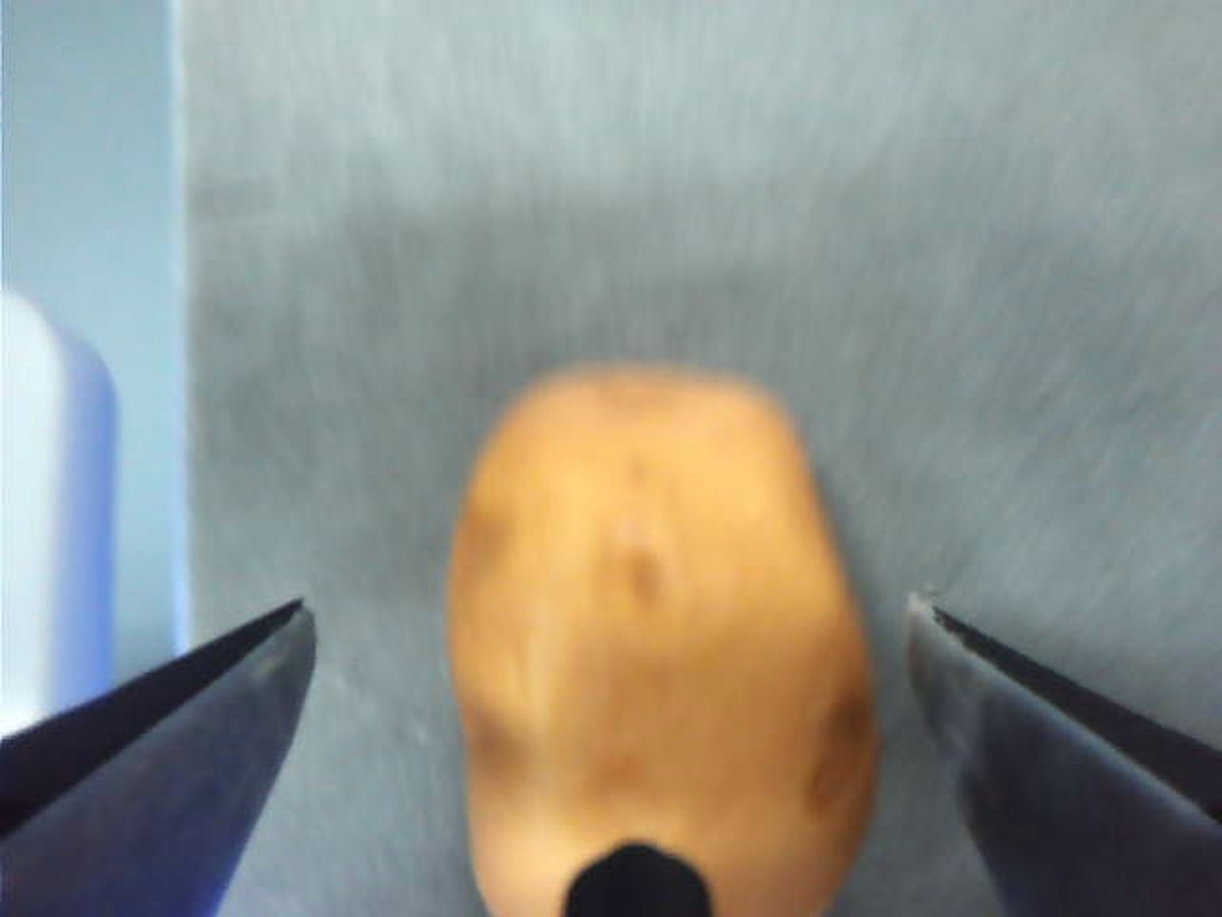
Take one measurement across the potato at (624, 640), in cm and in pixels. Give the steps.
Real size ≈ 6.1 cm
Opposite edges: (449, 640), (865, 640)
Size in the image = 865 - 449 = 416 px
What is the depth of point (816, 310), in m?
0.181
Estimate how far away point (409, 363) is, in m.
0.180
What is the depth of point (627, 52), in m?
0.201
